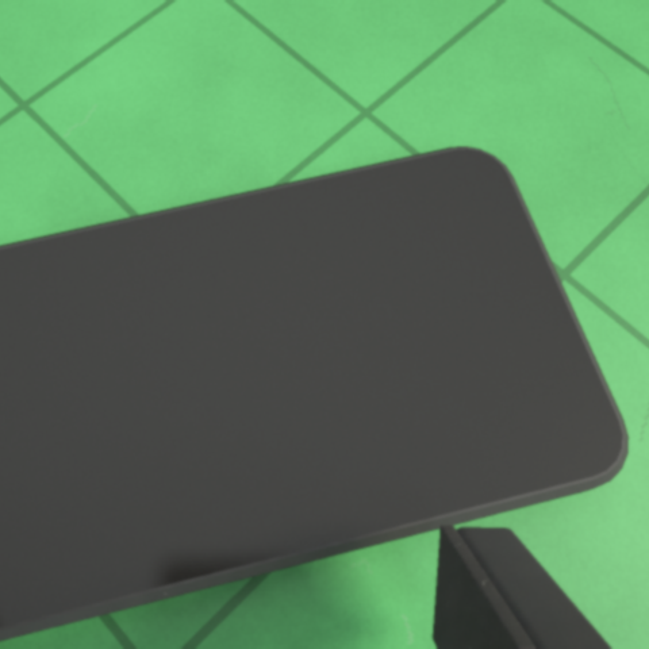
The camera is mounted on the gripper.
distance, fingertips to the point at (294, 503) (inches):
1
tool-frame planar fingertip move to the phone (inches; use signs: + is right and down):
0, -1
hand lateral shift for the point at (406, 3) (inches; count right as positive):
2
fingertip distance (the point at (422, 181)) (inches):
4
fingertips to the phone along approach axis (inches):
1
